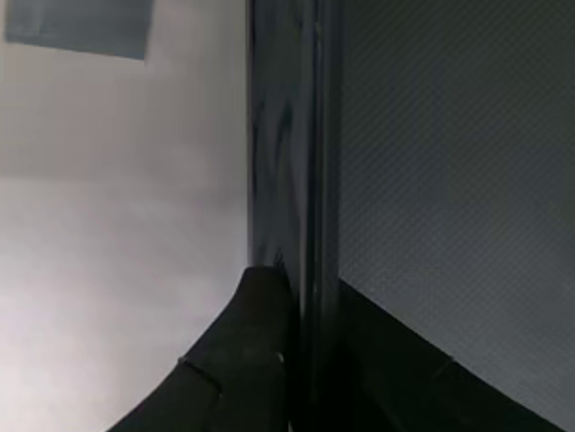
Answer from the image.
* **range the surface at (92, 339) to the surface at (49, 257):** 1.8 centimetres
* **the surface at (525, 378) camera distance:** 16.5 centimetres
* **the surface at (135, 47) depth value:** 12.5 centimetres
* **the surface at (401, 345) z-depth:** 8.0 centimetres
* **the surface at (49, 257)-to-surface at (555, 337) depth gap:** 4.0 centimetres
